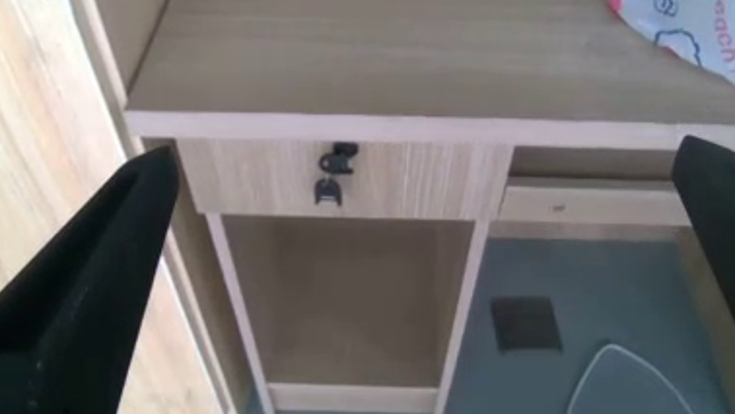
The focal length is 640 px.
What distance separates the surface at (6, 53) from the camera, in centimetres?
about 45.4 cm
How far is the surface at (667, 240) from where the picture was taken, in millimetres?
about 1247 mm
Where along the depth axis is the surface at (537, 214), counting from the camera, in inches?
about 23.8 in
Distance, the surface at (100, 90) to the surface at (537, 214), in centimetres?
about 38.9 cm
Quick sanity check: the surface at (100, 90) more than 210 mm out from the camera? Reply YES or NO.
YES
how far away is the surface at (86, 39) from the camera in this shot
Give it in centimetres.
about 45.0 cm
